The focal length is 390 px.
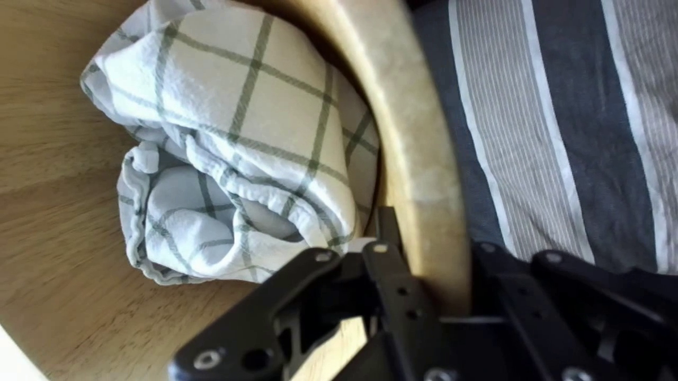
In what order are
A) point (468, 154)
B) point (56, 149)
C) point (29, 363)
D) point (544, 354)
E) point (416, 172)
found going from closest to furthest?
1. point (544, 354)
2. point (416, 172)
3. point (29, 363)
4. point (56, 149)
5. point (468, 154)

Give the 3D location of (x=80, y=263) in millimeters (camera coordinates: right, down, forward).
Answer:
(-176, 49, 262)

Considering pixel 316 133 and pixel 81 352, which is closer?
pixel 316 133

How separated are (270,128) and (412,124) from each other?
0.090 m

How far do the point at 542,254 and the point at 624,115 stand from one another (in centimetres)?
40.3

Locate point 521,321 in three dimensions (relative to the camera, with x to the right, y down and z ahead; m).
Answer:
(0.041, 0.029, 0.088)

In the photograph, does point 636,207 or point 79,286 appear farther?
point 636,207

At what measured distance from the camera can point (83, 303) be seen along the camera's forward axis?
25.3 centimetres

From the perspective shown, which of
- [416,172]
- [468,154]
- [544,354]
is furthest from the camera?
[468,154]

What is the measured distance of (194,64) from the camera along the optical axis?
0.594 ft

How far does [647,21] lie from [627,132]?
12.3cm

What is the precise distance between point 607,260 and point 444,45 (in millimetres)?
349

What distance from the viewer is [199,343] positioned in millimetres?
86

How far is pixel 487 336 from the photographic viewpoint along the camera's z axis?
0.092 m

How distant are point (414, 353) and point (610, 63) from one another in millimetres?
493

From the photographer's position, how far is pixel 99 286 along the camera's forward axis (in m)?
0.262

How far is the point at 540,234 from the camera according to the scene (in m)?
0.498

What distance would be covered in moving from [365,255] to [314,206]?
0.076m

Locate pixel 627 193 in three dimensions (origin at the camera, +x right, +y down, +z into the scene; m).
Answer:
(0.321, 0.003, 0.437)

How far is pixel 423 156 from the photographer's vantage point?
0.388ft

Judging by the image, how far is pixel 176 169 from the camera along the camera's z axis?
0.243 metres

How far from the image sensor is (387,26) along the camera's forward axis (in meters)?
0.116
